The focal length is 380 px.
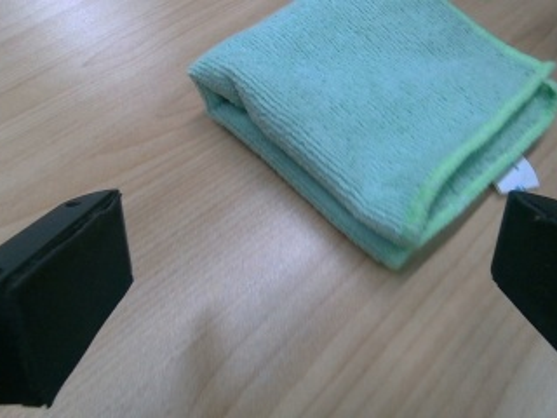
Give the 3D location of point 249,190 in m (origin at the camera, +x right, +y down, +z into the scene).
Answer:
(-0.012, -0.008, 0.162)

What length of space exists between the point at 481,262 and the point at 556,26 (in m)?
0.158

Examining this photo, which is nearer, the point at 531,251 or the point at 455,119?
the point at 531,251

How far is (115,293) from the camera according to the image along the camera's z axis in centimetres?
8.3

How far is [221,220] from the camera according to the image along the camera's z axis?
156mm

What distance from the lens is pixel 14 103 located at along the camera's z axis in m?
0.187

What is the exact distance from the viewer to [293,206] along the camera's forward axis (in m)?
0.159

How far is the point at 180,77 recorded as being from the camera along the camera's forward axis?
19.3cm

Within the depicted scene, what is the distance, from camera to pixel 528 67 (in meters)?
0.170

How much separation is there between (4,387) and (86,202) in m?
0.036

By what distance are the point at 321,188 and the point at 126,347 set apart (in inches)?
3.64

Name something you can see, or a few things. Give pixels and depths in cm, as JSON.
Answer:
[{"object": "cloth", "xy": [371, 114], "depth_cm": 15.3}, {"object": "small white label", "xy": [517, 176], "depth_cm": 15.9}]

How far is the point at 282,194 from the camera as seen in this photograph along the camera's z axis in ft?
0.529

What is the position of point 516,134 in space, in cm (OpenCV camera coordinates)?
(10.3, -3.2, 16.0)

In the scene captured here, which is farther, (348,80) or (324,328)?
(348,80)

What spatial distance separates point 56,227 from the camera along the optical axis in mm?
71

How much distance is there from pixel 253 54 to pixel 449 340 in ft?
0.441

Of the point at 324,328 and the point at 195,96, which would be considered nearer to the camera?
the point at 324,328
